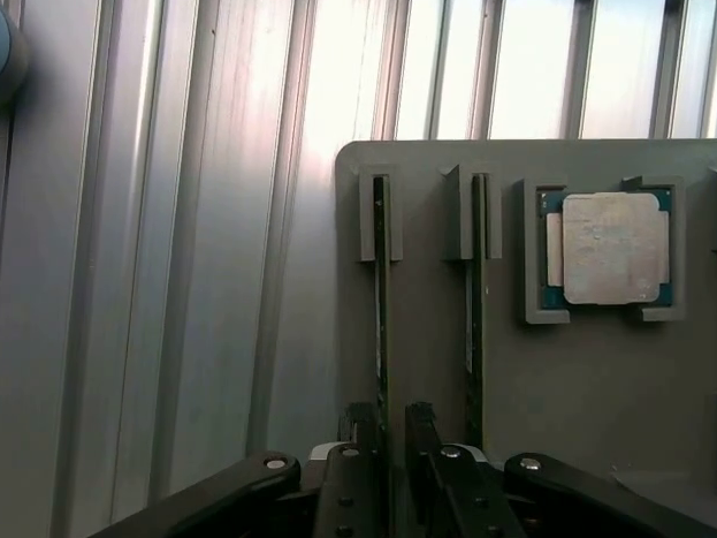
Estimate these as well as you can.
Input: Is the gap between the camera and the processor chip at (612, 248) smaller than 0.08 m?
Output: No.
Input: I'd like the distance from the camera to the ram at (382, 288). (in m) Leave out the unit.
Output: 0.167
Input: From where this photo was taken, how far away is the point at (657, 48), in m? Leave out the unit.
Output: 0.196
Input: How far away from the viewer does the grey holder at (431, 336) sit, in m? Leave out the unit.
Output: 0.186
Input: I'd like the distance from the camera to the point at (311, 55). (in m) Leave out the unit.
Output: 0.192
Input: What's the distance from my viewpoint to the point at (111, 195), in m? Leave out the unit.
Output: 0.191
Input: depth of the point at (262, 44)
(in m) Leave out the unit.
Output: 0.192
